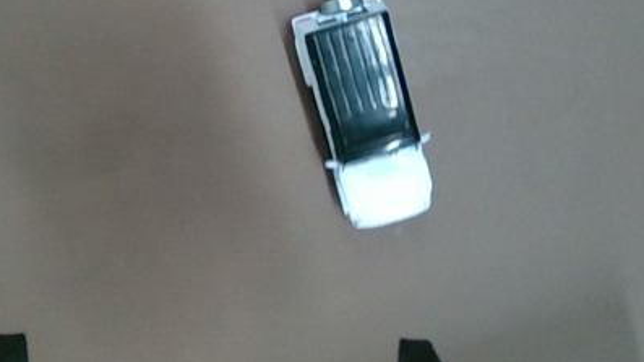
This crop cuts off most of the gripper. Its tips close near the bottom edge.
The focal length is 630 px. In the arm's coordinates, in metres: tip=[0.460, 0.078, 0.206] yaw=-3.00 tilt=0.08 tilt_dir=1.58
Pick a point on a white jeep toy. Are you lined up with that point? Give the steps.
White jeep toy: at (365, 107)
Spot straight below the gripper: (242, 156)
Gap right in the picture ≈ 0.066 m
Gap up in the picture ≈ 0.034 m
Picture right, in the arm's axes = (cos(yaw), sin(yaw)) = (cos(-3.00), sin(-3.00)) = (-0.990, -0.141)
Picture up, in the arm's axes = (-sin(yaw), cos(yaw)) = (0.141, -0.990)
Move = gap right × picture right + gap up × picture up = 0.066 × (-0.990, -0.141) + 0.034 × (0.141, -0.990) = (-0.061, -0.043) m
Target = tip + move = (0.460, 0.078) + (-0.061, -0.043) = (0.399, 0.035) m
Length of the move = √((-0.061)² + (-0.043)²) = 0.075 m
Lined up (within 0.02 m)? 0.075 ≥ 0.02, so no
